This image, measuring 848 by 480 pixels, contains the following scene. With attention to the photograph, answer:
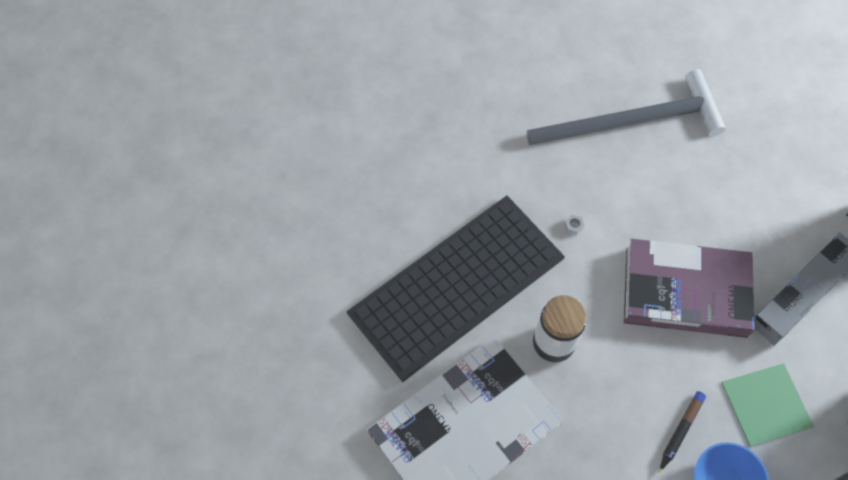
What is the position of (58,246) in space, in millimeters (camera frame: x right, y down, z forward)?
(-540, 10, 1375)

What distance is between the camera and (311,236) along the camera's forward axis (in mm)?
1383

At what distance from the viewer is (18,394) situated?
4.199ft

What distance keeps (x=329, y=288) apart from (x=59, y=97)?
553 millimetres

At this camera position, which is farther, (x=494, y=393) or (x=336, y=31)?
(x=336, y=31)

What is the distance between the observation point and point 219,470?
1.237 meters

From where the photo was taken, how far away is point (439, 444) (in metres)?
1.235

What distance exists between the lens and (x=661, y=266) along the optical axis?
52.32 inches

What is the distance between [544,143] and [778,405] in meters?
0.513

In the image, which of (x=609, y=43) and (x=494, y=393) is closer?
(x=494, y=393)

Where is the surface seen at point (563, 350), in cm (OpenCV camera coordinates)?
(18.7, 14.8, 124.8)

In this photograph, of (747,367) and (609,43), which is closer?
(747,367)

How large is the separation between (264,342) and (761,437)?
0.693 m

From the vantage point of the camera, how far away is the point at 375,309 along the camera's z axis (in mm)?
1316

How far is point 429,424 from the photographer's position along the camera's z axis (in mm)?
1247

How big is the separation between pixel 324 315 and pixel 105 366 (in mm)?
311

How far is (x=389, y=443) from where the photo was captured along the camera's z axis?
123.6cm
